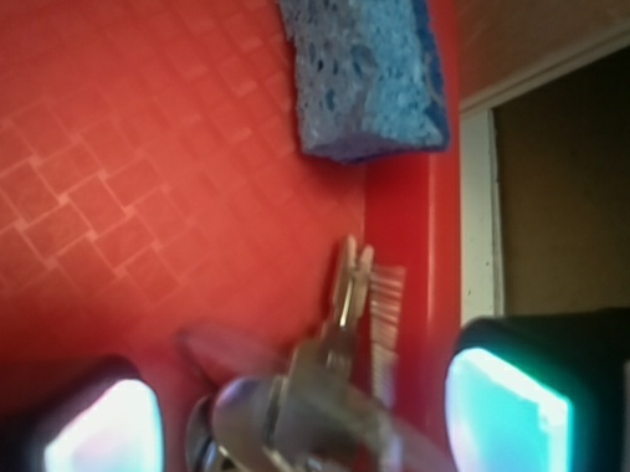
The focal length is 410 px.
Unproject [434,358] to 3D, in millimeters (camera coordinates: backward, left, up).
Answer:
(-93, -27, -28)

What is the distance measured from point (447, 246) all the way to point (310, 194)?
36 millimetres

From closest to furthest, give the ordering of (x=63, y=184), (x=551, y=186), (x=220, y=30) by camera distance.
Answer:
1. (x=63, y=184)
2. (x=220, y=30)
3. (x=551, y=186)

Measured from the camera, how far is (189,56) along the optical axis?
8.9cm

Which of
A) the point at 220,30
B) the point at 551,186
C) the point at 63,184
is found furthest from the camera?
the point at 551,186

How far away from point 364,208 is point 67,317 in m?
0.073

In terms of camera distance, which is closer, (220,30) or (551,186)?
(220,30)

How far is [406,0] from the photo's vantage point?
0.279 ft

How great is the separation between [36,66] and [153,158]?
27mm

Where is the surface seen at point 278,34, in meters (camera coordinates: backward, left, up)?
(-0.102, 0.009, 0.051)

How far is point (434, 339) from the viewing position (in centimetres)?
9.4

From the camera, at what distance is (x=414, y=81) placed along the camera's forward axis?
0.082m

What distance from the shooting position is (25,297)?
68 millimetres

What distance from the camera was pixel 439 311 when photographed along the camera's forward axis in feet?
0.314

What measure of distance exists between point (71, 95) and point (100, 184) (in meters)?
0.018

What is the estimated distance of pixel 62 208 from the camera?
2.86 inches

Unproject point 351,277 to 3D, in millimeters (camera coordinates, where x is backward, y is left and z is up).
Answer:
(-101, -9, -10)

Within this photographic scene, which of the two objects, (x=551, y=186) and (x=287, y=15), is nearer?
(x=287, y=15)

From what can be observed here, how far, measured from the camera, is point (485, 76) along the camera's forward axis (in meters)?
0.104

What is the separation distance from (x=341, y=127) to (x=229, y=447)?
68 mm

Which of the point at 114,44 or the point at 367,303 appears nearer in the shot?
the point at 114,44

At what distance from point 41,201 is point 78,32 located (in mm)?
35

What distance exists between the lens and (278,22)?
0.102 meters
